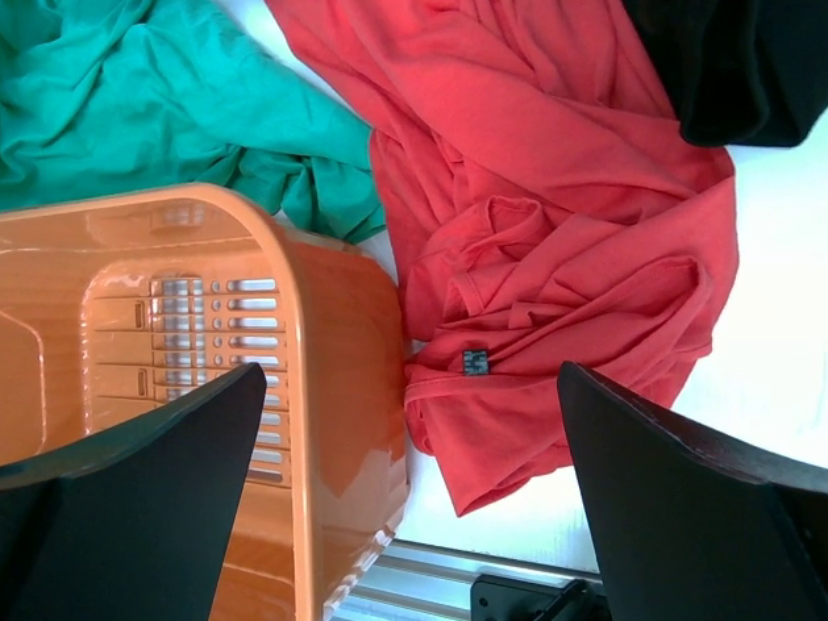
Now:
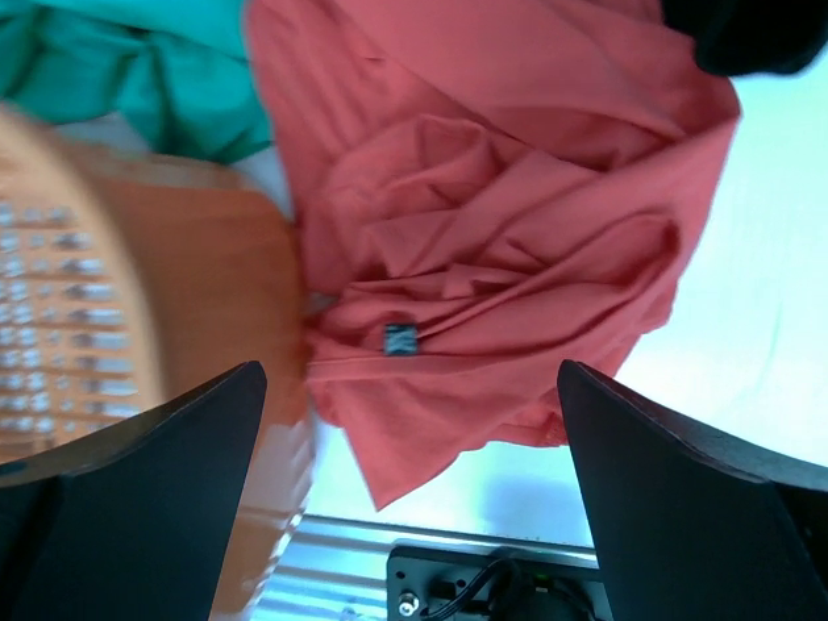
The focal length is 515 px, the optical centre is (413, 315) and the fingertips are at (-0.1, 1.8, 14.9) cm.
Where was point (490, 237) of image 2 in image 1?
[543, 280]
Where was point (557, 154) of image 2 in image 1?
[594, 217]
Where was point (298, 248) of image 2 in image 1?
[402, 303]
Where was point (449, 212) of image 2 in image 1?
[512, 264]
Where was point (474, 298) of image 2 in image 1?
[532, 327]
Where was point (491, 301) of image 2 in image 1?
[545, 329]
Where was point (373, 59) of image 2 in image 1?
[457, 162]
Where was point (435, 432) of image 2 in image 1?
[505, 442]
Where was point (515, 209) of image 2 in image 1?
[561, 257]
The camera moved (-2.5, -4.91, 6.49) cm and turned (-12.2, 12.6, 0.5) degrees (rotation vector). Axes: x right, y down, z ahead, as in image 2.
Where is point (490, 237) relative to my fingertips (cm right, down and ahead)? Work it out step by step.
In image 1: (543, 280)
Lens distortion: small
Without the rotation = (543, 280) rotated by (12.2, -12.6, -0.5) degrees = (429, 168)
Disparity in y = 168 - 237 = -69 px
Pixels from centre = 168 - 315 = -147 px
Depth = (focal length * move down - pixels from centre * move ahead) / disparity = (515 * (-4.91) - (-147) * 6.49) / (-69) = (-2528.65 - (-954.03)) / (-69) = -1574.62 / (-69) = 22.8 cm
Right of the camera = (x - centre x) * depth / focal length = (490 - 413) * 22.8 / 515 = 3.4 cm
Down from the camera = (y - centre y) * depth / focal length = (237 - 315) * 22.8 / 515 = -3.5 cm
Offset = (right, down, depth) - fingertips = (3.4, -3.5, 22.8) - (-0.1, 1.8, 14.9) = (3.5, -5.3, 7.9) cm
Would the fingertips close on that exact spot? no
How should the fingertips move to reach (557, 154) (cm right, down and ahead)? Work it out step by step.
In image 1: (594, 217)
Lens distortion: small
Without the rotation = (594, 217) rotated by (12.2, -12.6, -0.5) degrees = (480, 104)
Disparity in x = 480 - 557 = -77 px
Pixels from centre = 480 - 413 = 67 px
Depth = (focal length * move right - pixels from centre * move ahead) / disparity = (515 * (-2.5) - 67 * 6.49) / (-77) = (-1287.5 - 434.83) / (-77) = -1722.33 / (-77) = 22.4 cm
Right of the camera = (x - centre x) * depth / focal length = (557 - 413) * 22.4 / 515 = 6.3 cm
Down from the camera = (y - centre y) * depth / focal length = (154 - 315) * 22.4 / 515 = -7.0 cm
Offset = (right, down, depth) - fingertips = (6.3, -7.0, 22.4) - (-0.1, 1.8, 14.9) = (6.4, -8.8, 7.5) cm
Would the fingertips close on that exact spot? no
